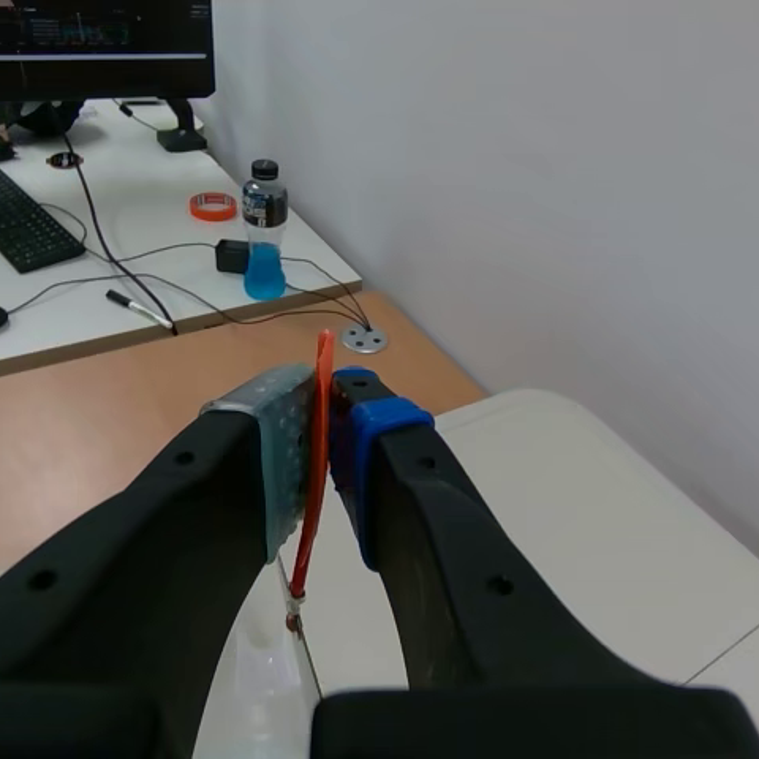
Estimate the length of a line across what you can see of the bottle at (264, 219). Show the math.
Actual size ~ 22.4 cm
Opposite edges: (264, 160), (264, 299)
Apparent size = 299 - 160 = 139 px
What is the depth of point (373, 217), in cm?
103.8
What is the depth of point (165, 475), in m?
0.083
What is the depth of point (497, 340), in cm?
87.2
